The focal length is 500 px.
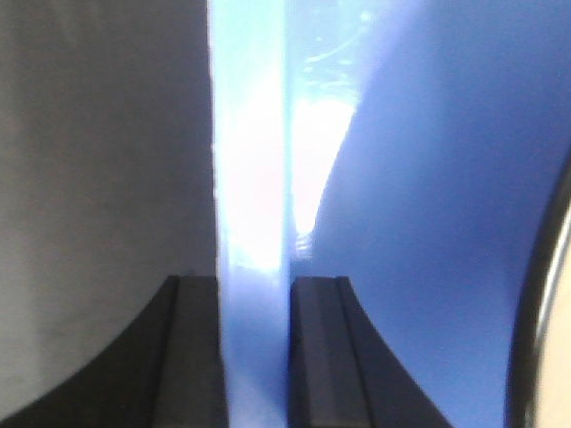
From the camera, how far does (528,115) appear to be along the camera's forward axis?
14.3 centimetres

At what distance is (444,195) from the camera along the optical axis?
0.148 meters

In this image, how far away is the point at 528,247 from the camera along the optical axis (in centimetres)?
15.0

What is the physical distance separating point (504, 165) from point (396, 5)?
55 millimetres

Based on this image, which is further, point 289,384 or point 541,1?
point 541,1

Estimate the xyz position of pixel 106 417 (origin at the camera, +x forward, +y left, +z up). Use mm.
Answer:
(65, 23, -26)

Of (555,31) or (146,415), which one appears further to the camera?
(555,31)

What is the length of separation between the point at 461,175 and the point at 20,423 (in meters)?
0.124

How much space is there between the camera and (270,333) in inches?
3.83

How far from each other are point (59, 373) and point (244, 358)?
0.582 ft

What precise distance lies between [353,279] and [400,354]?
0.026 metres

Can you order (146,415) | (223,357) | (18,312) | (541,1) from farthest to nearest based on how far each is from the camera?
(18,312) → (541,1) → (223,357) → (146,415)

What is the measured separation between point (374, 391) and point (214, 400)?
0.024 m

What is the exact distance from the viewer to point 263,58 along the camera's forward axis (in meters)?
0.091

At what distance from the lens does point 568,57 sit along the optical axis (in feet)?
0.457

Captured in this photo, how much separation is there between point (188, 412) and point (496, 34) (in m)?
0.123

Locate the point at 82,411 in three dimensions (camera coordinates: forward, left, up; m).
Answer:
(0.066, 0.027, -0.026)

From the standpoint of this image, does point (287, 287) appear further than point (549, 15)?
No

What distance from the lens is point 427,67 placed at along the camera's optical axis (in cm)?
14.0

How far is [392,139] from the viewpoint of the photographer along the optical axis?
0.144 m

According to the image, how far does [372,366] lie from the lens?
82 mm

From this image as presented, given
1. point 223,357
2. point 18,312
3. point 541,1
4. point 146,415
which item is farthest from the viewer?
point 18,312

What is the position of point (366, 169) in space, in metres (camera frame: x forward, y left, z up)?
(0.146, -0.023, 0.013)
